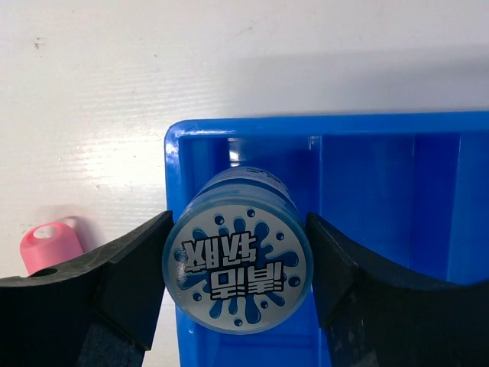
What is the fingertip distance to the pink-capped tube?
0.185 m
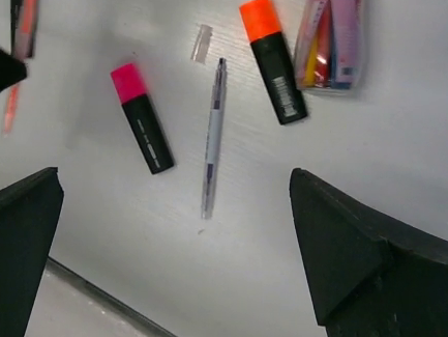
What is the fingertip distance to the pen @ [214, 135]?
0.213 m
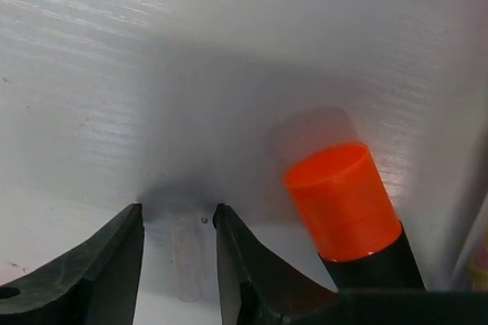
What is the fingertip distance to the orange-capped highlighter?
0.054 m
